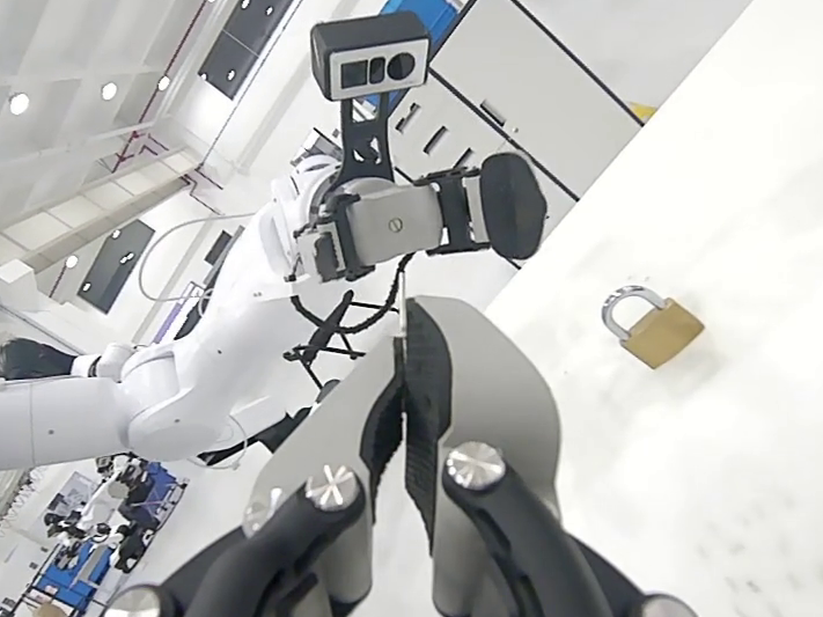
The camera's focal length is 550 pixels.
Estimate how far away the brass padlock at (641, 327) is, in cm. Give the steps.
Actual span ≈ 4.2 cm
Endpoints: (623, 346), (670, 298)
Span in the image = √((670 − 623)² + (346 − 298)²) = 67 px
Distance = focal length × actual span ÷ span in the image = 550 × 4.2 ÷ 67 = 34.5 cm
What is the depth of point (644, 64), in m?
2.682
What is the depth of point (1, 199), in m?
5.291
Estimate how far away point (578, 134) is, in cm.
214.3
